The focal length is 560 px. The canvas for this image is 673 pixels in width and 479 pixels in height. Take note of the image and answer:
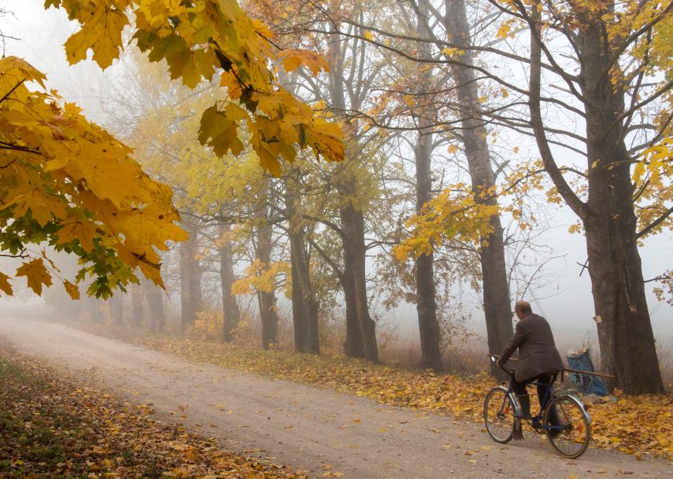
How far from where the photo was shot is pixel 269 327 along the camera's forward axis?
20.7 metres

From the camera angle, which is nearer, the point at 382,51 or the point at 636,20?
the point at 636,20

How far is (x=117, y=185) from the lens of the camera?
164cm

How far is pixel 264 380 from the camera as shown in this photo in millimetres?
12620

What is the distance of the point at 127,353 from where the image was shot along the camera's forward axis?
17704 millimetres

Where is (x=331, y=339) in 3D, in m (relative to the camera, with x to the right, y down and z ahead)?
(-0.21, 3.46, 19.57)

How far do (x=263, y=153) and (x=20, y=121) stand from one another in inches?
32.1

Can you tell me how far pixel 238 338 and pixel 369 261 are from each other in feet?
24.0

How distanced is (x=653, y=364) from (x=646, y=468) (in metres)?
4.65

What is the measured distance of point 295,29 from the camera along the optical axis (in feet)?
30.2

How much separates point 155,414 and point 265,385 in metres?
3.31

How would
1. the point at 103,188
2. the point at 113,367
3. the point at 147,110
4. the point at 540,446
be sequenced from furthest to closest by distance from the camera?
the point at 147,110, the point at 113,367, the point at 540,446, the point at 103,188

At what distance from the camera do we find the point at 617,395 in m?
9.99

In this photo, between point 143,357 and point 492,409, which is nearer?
point 492,409

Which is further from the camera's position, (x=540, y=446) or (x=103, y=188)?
(x=540, y=446)

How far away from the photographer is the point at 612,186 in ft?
33.8

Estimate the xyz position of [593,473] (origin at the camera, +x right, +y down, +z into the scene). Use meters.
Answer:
(2.67, 2.43, 6.13)

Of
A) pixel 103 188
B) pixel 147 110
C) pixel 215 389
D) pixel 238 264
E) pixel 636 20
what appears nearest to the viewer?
pixel 103 188

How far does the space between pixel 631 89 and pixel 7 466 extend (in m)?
11.8

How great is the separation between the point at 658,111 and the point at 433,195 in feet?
18.9

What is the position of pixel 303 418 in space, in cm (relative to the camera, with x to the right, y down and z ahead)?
(-53, 279, 886)

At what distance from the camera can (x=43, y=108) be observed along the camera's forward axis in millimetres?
2136

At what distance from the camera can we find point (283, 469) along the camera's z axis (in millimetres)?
6368
